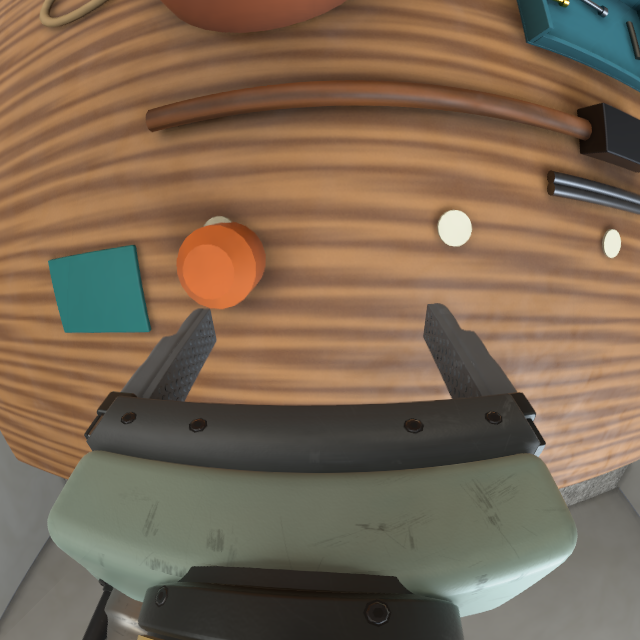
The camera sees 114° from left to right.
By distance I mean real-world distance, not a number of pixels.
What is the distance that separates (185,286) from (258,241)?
2.49 inches

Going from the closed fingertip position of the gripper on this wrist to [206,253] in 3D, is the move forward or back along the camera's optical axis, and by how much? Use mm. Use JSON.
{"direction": "forward", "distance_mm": 32}

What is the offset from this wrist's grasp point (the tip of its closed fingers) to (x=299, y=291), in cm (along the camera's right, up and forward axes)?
(-1.5, 2.4, 8.7)

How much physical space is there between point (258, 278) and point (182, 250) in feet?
0.194

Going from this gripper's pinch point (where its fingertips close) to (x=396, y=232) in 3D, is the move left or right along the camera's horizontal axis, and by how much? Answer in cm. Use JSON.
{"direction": "right", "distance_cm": 5.8}

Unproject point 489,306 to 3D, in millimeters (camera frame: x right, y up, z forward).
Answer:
(144, 11, 248)

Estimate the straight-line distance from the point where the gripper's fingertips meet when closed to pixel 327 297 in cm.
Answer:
9.0

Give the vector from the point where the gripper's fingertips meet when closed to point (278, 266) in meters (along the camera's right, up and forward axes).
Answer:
(-0.031, 0.043, 0.080)

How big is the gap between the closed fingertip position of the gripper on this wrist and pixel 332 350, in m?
0.107

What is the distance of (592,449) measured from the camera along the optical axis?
31.2 cm

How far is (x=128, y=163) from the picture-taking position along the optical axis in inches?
8.48

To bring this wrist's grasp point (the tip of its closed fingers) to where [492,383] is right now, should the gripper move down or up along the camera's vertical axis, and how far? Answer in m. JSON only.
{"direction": "down", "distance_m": 0.020}

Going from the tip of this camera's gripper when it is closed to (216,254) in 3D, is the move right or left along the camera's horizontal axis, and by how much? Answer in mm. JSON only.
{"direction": "left", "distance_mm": 65}

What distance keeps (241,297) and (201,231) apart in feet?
0.175

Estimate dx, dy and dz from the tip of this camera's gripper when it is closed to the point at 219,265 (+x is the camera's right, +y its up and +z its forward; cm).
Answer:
(-6.4, 3.7, 3.5)

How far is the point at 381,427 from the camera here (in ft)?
0.226

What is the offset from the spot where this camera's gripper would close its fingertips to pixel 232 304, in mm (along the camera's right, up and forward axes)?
(-60, 12, 56)

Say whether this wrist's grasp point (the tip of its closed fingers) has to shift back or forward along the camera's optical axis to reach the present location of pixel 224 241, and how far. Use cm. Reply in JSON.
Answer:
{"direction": "forward", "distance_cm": 3.4}

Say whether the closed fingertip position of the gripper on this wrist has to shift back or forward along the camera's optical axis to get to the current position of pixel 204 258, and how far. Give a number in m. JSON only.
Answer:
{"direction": "forward", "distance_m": 0.033}

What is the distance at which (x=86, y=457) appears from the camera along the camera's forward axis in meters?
0.057
